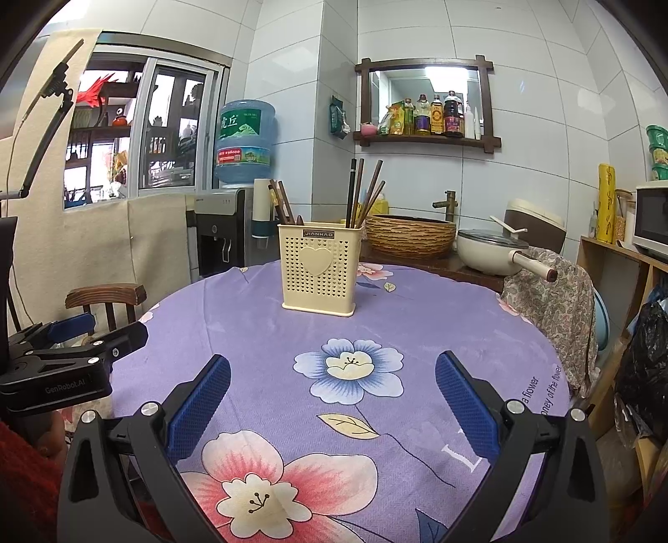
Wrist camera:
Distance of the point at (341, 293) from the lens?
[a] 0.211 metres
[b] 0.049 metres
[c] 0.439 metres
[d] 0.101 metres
[c]

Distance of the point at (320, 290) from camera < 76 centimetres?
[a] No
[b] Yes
[b]

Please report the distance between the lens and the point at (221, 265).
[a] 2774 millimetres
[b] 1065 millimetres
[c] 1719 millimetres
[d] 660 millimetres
[b]

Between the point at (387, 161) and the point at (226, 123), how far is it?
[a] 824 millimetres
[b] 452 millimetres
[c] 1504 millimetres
[a]

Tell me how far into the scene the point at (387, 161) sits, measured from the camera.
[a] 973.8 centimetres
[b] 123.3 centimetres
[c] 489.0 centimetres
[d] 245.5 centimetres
[b]

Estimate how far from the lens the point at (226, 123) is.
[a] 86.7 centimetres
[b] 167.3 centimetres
[a]

